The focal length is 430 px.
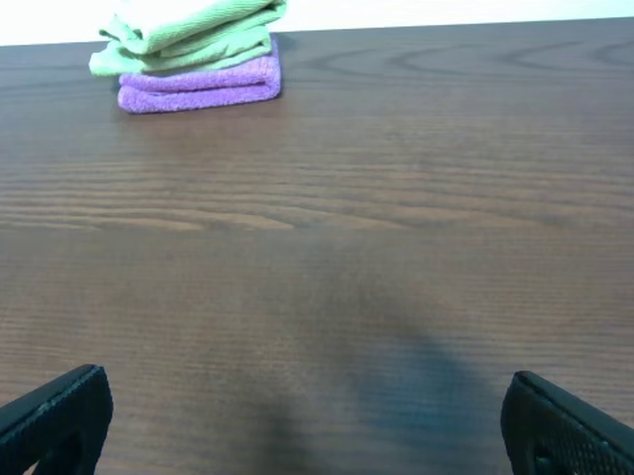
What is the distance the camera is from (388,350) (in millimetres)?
220

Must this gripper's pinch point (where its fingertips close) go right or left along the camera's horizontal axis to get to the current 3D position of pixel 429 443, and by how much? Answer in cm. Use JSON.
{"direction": "right", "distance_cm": 5.3}

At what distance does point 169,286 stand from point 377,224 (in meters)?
0.137

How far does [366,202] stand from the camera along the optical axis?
30.1 centimetres

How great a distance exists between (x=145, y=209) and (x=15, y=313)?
105 mm

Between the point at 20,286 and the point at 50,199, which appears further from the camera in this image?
the point at 50,199

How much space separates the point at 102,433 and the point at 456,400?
0.159 m

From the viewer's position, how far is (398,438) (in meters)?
0.189

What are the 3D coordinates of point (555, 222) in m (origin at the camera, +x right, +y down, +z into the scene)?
(0.153, -0.010, 0.279)

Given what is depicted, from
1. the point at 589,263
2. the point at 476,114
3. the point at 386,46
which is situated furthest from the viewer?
the point at 386,46

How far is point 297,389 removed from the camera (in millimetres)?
207

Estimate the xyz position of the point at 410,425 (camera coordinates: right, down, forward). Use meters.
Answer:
(0.042, 0.085, 0.193)

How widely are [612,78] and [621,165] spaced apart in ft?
0.474

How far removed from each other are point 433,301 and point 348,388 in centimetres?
7.1

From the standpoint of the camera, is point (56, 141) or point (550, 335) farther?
point (56, 141)

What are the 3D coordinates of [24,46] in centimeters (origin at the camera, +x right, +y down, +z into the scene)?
(-38.8, -25.3, 55.0)

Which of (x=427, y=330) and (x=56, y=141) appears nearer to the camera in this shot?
(x=427, y=330)

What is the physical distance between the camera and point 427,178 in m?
0.317

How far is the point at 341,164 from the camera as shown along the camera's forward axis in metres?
0.334

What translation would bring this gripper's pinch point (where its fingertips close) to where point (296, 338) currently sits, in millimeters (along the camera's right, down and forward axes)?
(-7, 20, 132)

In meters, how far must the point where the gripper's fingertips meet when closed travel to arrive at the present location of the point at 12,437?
0.053

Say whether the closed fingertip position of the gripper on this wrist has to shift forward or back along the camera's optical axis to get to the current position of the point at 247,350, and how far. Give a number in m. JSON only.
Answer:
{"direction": "forward", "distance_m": 0.128}

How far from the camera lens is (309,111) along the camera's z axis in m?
0.395

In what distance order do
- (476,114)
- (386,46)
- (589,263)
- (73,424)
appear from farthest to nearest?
1. (386,46)
2. (476,114)
3. (589,263)
4. (73,424)

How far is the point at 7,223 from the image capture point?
303mm

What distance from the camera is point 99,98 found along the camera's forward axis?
17.15 inches

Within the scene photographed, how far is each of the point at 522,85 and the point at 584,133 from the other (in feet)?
0.293
